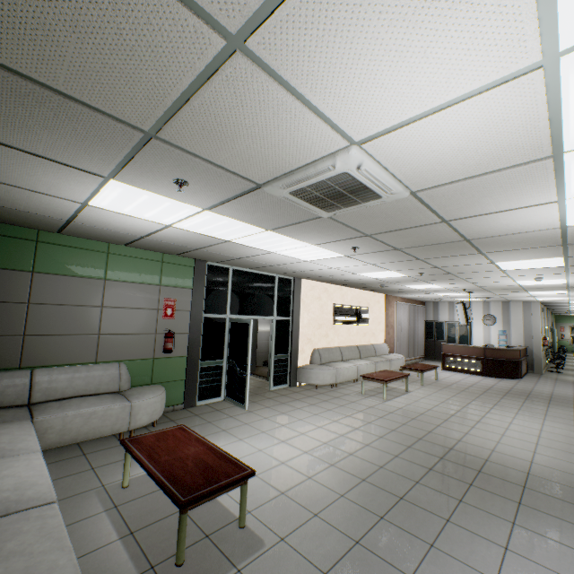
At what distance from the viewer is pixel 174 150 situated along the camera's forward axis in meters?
2.15

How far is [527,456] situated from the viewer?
15.4ft

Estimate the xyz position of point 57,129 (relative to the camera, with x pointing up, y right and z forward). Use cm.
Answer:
(108, -157, 196)

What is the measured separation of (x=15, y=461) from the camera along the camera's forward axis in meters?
2.70

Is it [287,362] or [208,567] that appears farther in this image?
[287,362]

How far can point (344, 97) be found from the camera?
1561 mm

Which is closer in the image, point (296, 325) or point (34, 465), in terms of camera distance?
point (34, 465)

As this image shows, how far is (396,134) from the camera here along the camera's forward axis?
6.06ft

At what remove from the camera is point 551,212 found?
2979 mm

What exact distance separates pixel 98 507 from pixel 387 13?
456 centimetres

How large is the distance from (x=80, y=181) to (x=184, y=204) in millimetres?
964

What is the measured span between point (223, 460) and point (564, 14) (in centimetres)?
391

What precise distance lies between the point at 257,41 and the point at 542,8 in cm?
112

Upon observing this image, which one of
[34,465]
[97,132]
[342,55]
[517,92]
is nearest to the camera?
[342,55]

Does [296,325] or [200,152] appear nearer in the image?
[200,152]

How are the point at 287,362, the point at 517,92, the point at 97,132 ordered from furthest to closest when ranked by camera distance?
the point at 287,362 > the point at 97,132 > the point at 517,92

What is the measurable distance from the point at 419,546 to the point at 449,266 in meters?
4.97

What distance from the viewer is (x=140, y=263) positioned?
5715mm

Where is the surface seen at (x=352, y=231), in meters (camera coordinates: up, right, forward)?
(0.76, 0.90, 3.96)

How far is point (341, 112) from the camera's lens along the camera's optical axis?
168 cm

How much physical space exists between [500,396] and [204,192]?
10.0 metres

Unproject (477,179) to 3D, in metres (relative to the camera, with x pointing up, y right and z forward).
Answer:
(0.89, 1.58, 2.38)

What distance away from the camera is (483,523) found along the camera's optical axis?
120 inches
